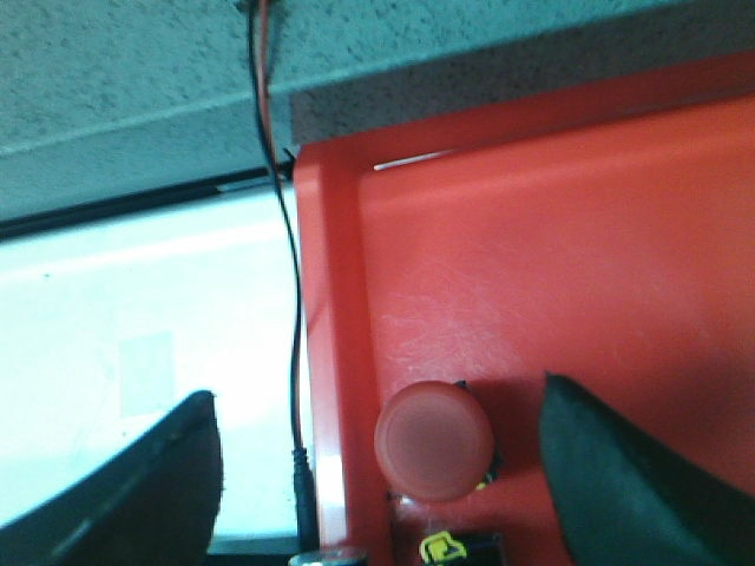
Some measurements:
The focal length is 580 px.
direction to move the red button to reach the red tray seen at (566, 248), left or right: right
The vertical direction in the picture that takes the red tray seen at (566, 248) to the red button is down.
